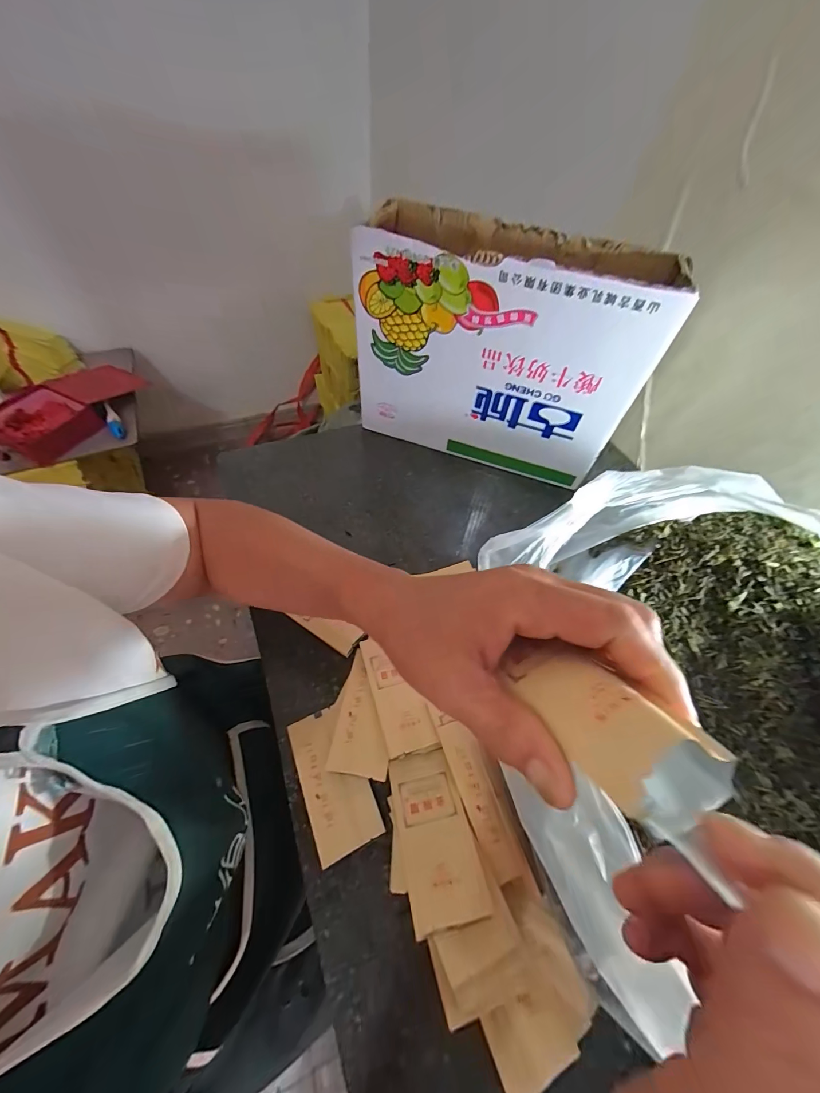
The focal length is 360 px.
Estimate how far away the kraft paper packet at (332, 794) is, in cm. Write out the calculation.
Opposite edges: (309, 715), (355, 851)
Physical size ~ 12.3 cm
Apparent size = sqrt((355 - 309)**2 + (851 - 715)**2) = 144 px
Depth = focal length * physical size / apparent size = 360 * 12.3 / 144 = 30.8 cm
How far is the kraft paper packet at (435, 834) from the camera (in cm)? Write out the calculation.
Opposite edges: (398, 759), (455, 927)
Physical size ~ 13.5 cm
Apparent size = sqrt((455 - 398)**2 + (927 - 759)**2) = 177 px
Depth = focal length * physical size / apparent size = 360 * 13.5 / 177 = 27.5 cm
